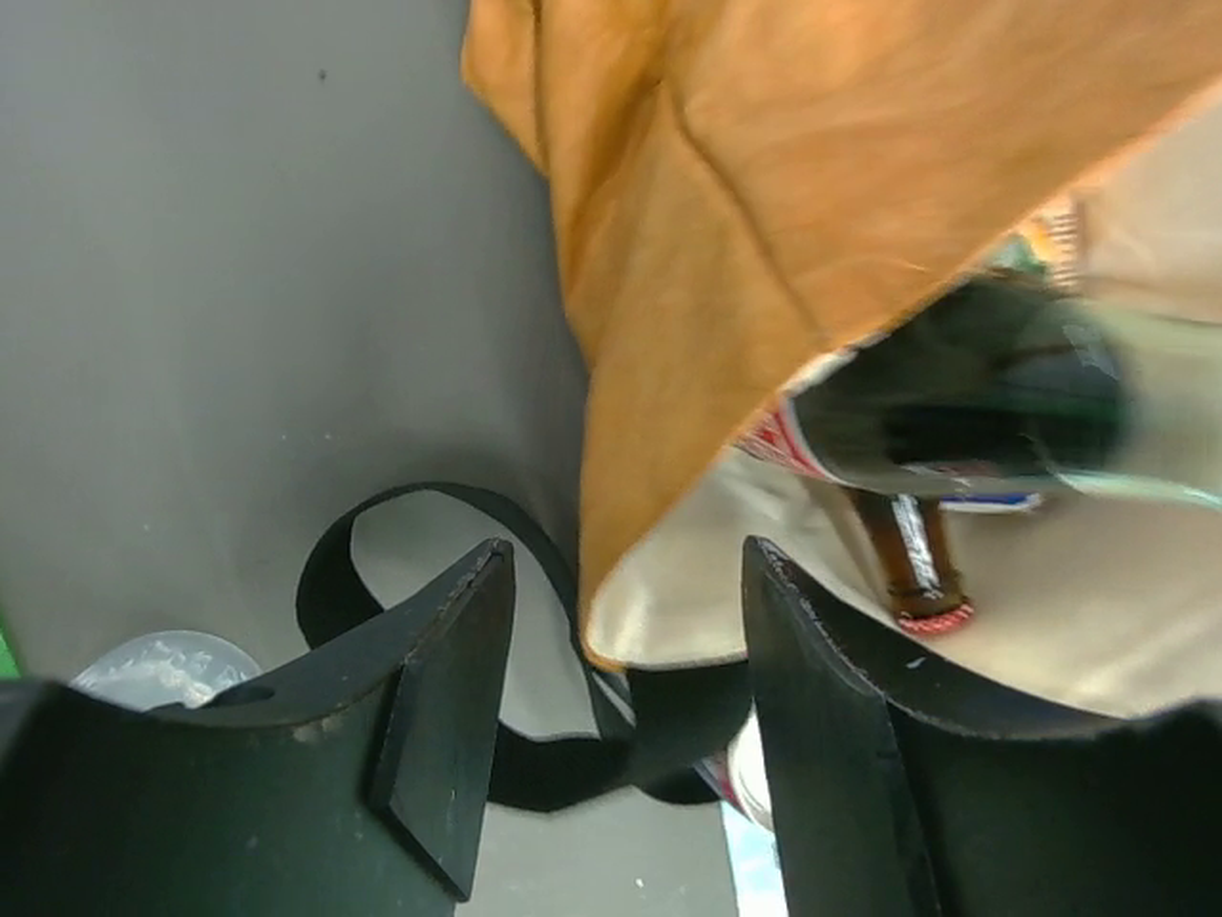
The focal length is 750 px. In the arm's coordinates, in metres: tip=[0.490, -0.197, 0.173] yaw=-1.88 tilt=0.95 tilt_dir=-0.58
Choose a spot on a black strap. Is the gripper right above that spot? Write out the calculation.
Black strap: at (690, 711)
Spot straight below the gripper: (609, 551)
Gap right in the picture ~ 0.024 m
Gap up in the picture ~ -0.039 m
Picture right, in the arm's axes = (cos(yaw), sin(yaw)) = (cos(-1.88), sin(-1.88)) = (-0.304, -0.953)
Picture up, in the arm's axes = (-sin(yaw), cos(yaw)) = (0.953, -0.304)
Move = gap right * picture right + gap up * picture up = 0.024 * (-0.304, -0.953) + (-0.039) * (0.953, -0.304) = (-0.044, -0.011) m
Goal = tip + move = (0.490, -0.197) + (-0.044, -0.011) = (0.446, -0.208) m
Length of the move = sqrt((-0.044)**2 + (-0.011)**2) = 0.045 m
Lined up (within 0.02 m)? 0.045 >= 0.02, so no
